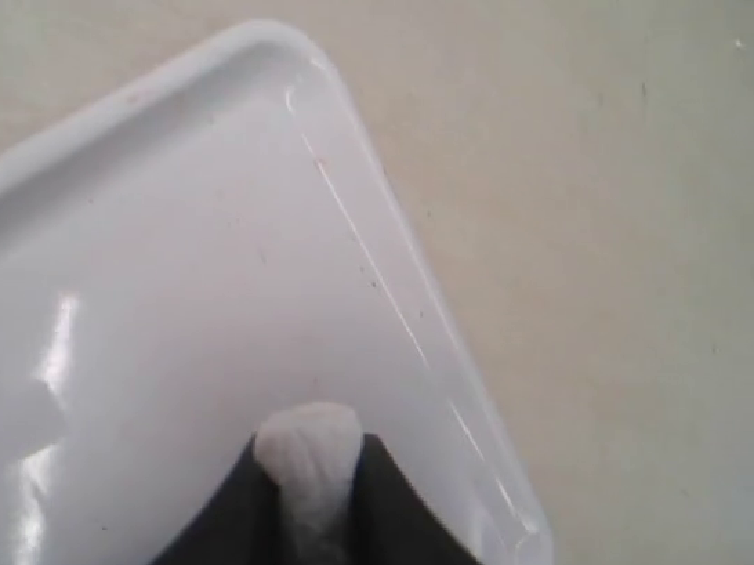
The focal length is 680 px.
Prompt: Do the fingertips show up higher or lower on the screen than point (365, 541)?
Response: higher

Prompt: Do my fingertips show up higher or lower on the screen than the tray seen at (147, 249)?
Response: lower

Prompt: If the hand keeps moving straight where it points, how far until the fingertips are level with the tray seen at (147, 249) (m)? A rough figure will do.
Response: 0.07

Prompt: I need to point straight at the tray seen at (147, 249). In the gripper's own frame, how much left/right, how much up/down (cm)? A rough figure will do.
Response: left: 4, up: 2

